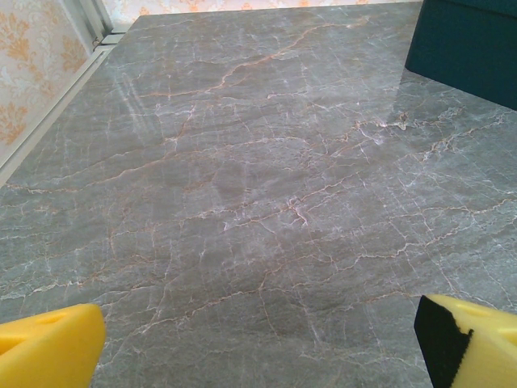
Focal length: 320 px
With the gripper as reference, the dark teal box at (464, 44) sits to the right.
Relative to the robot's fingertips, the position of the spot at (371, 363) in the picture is lower.
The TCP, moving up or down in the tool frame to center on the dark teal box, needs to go 7 centimetres up.
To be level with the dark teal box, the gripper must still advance 19 centimetres.
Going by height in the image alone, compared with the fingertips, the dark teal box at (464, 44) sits higher.
